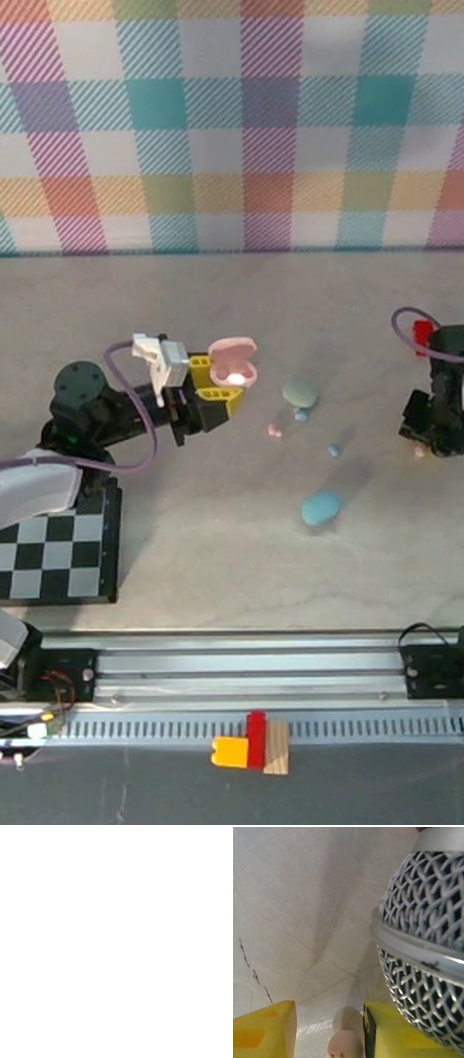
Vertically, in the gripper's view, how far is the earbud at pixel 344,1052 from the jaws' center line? down by 11 mm
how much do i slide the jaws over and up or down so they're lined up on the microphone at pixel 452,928 right by 23 mm; up by 51 mm
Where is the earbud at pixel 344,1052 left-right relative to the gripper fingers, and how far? right by 6 mm
